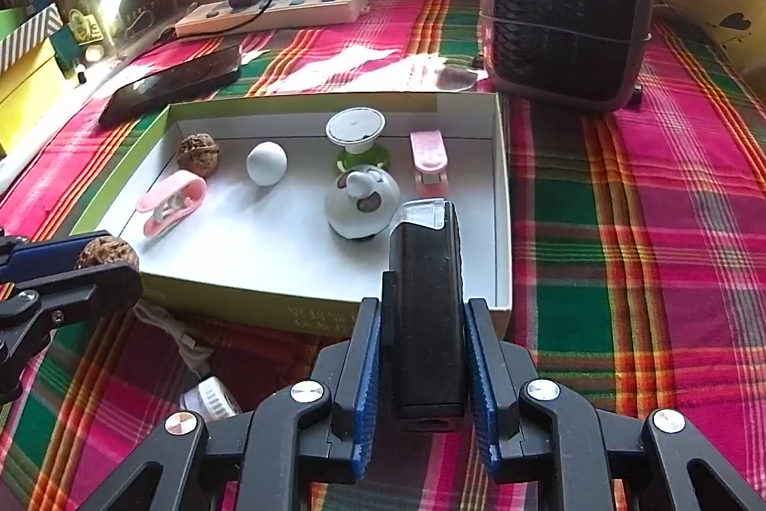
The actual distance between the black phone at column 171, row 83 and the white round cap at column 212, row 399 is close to 33 cm.
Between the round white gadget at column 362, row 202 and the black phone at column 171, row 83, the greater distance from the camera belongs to the black phone.
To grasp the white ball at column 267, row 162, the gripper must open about 3 cm.
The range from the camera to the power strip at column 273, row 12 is 43 cm.
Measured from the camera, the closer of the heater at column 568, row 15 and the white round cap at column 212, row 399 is the white round cap.
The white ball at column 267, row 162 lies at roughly 24 cm from the camera.
